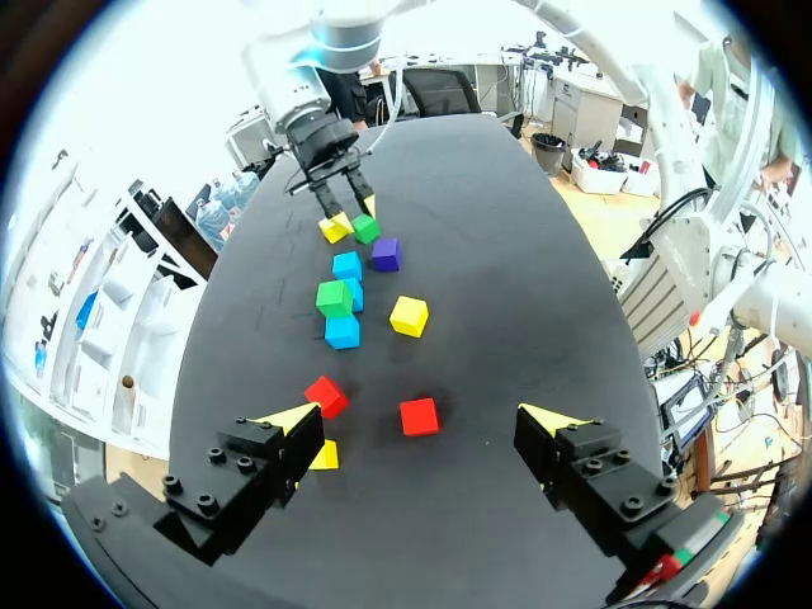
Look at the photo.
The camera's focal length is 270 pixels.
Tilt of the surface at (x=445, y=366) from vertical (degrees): 90°
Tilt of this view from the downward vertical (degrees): 33°
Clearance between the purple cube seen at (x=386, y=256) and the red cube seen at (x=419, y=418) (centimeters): 17.4 cm
